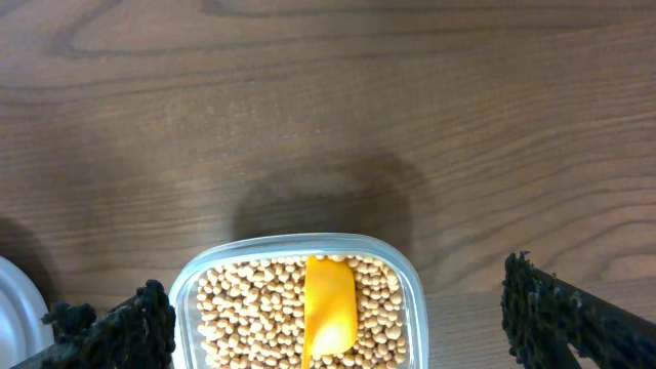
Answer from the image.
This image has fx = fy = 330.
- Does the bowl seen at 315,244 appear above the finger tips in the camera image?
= yes
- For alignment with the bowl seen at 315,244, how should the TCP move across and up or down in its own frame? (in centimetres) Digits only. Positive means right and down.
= -0.7, +5.0
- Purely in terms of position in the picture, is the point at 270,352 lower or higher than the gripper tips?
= lower
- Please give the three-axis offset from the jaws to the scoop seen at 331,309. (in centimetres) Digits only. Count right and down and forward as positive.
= +0.4, +8.5, +8.3
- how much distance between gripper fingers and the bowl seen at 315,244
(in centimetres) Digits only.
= 11.2
